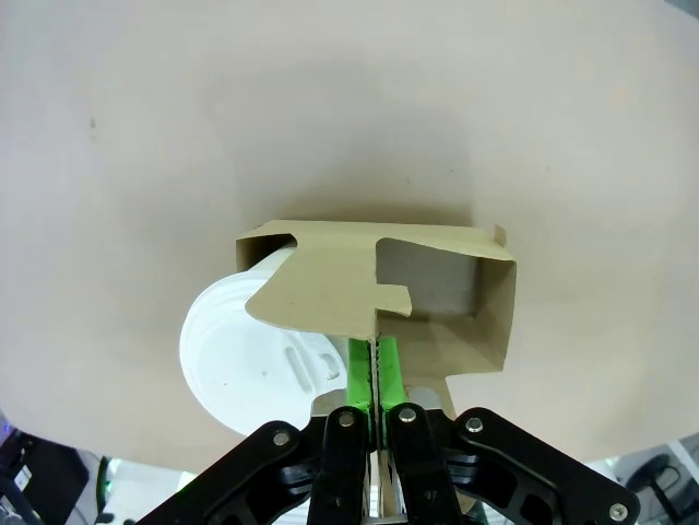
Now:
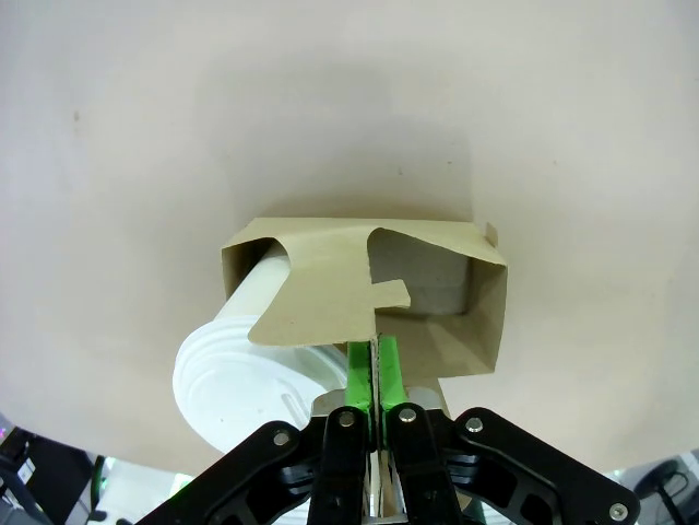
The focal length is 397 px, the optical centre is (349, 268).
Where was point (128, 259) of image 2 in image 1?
[139, 261]
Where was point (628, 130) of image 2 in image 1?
[616, 133]
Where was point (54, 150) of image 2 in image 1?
[63, 153]
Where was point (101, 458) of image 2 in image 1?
[105, 460]
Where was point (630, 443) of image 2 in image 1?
[624, 430]
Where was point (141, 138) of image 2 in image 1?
[153, 142]
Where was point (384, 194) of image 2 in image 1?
[390, 195]
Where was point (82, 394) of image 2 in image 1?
[89, 396]
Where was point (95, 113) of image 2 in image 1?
[106, 117]
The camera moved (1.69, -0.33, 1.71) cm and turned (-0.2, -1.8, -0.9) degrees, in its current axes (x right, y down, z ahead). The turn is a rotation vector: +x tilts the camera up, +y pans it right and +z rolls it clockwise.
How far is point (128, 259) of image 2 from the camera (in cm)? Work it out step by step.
Same point in image 1: (139, 261)
Lens distortion: too large to triangulate
Depth ≈ 33.0 cm
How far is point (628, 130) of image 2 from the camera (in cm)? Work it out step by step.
Same point in image 1: (616, 133)
Lens distortion: too large to triangulate
Depth ≈ 27.3 cm
